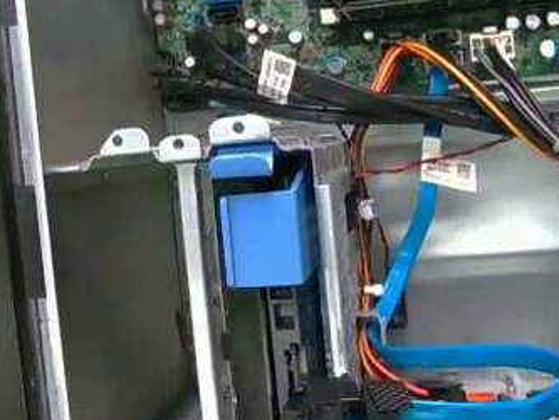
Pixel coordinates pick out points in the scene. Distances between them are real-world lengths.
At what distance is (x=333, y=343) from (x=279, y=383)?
0.76 inches

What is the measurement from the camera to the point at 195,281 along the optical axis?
0.643 ft

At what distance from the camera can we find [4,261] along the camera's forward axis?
187 millimetres

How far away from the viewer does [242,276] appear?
190 mm

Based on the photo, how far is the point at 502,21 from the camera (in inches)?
11.52

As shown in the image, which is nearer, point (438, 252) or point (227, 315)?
point (227, 315)

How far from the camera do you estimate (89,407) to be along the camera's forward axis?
9.46 inches

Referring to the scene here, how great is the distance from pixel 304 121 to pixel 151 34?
0.348 ft

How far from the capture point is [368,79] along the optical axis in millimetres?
314

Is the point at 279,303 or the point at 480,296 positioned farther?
the point at 480,296

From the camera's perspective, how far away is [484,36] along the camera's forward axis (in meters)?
0.280

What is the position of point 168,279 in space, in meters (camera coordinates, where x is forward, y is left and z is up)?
(0.338, 0.055, -0.034)

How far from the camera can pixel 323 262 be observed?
0.197 metres

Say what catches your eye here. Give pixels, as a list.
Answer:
- drive cage (182, 249)
- flat data cable (485, 417)

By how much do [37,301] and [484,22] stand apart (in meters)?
0.220

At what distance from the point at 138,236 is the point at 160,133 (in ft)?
0.192

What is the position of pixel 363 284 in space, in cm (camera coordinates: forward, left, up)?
(26.5, -3.3, -2.9)

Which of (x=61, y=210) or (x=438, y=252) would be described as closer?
(x=61, y=210)
